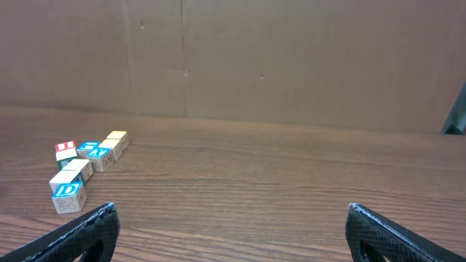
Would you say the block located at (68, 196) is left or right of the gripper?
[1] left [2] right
[1]
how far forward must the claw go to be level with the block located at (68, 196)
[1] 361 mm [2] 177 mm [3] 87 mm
[2]
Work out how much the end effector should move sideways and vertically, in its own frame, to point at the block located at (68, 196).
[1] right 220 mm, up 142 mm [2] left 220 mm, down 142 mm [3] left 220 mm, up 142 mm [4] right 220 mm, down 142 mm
[2]
